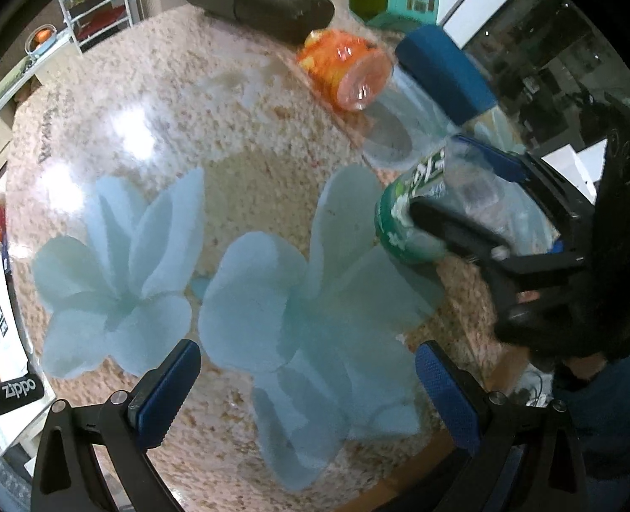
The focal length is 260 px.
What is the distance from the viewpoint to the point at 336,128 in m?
0.193

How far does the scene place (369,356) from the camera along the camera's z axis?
167 millimetres

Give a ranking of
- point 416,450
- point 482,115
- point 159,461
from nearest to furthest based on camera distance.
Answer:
point 159,461, point 416,450, point 482,115

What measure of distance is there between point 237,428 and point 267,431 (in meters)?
0.021

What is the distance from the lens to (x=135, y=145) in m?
0.152

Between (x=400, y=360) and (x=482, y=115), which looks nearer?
(x=400, y=360)

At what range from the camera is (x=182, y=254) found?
5.88 inches

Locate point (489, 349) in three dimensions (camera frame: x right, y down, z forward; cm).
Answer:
(16.9, 8.7, 19.5)

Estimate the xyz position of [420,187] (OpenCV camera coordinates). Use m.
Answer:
(0.056, -0.037, 0.126)

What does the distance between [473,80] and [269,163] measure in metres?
0.235

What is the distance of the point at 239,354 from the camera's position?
147 millimetres

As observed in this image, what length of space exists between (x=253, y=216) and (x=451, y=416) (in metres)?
0.154

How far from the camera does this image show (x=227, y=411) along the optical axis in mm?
138

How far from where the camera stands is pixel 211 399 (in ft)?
0.450

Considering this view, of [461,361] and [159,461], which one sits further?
[461,361]

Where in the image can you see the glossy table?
(108, 128)

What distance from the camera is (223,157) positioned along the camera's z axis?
0.547ft

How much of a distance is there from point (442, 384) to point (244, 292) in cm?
12.1
